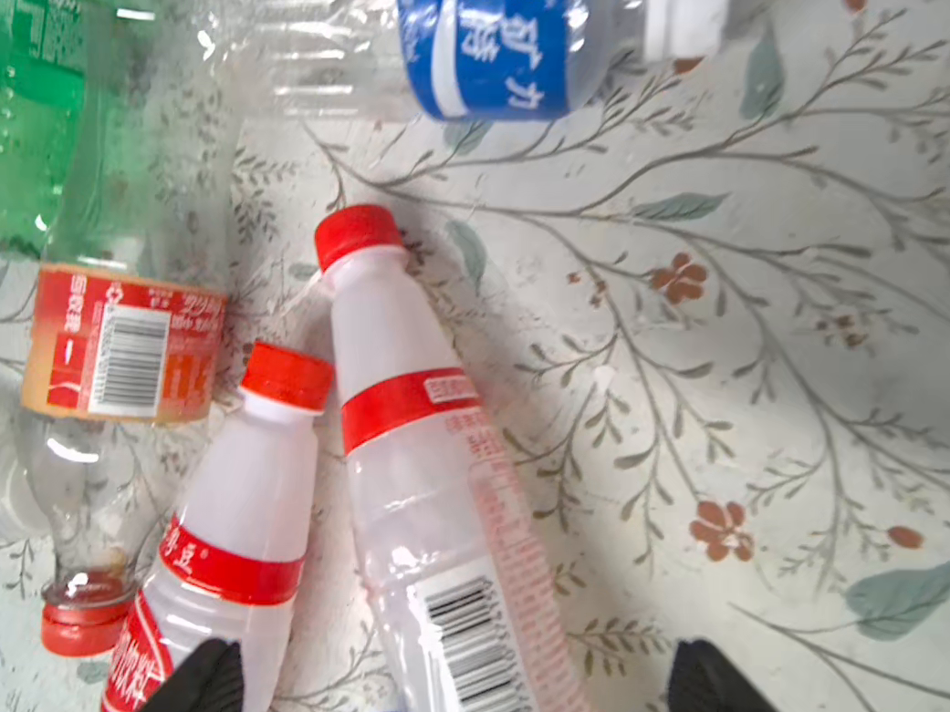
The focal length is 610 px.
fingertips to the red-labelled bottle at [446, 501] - 0.08 metres
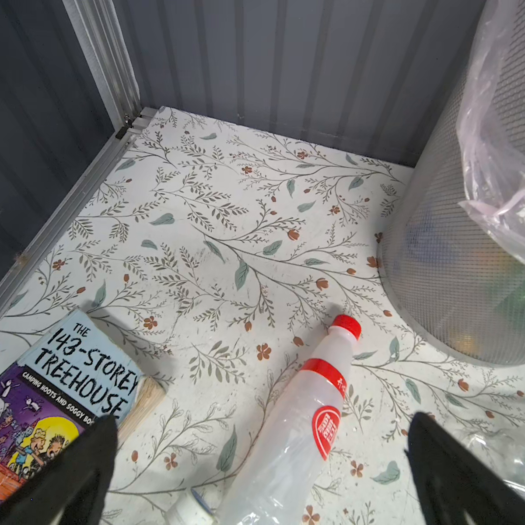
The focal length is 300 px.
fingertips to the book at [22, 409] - 0.27 metres
